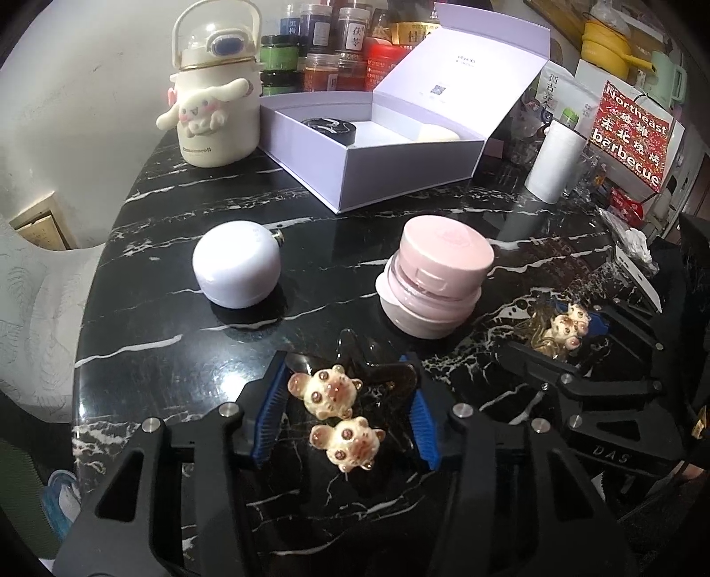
Find the distance between the spot at (228, 277) and the camera.
(A) 126 millimetres
(B) 189 millimetres
(A)
the depth at the spot at (340, 173)?
(A) 109 millimetres
(B) 196 millimetres
(B)
What is the Euclidean distance between the spot at (228, 277) and the spot at (495, 267)?
(A) 203 millimetres
(B) 92 millimetres
(A)
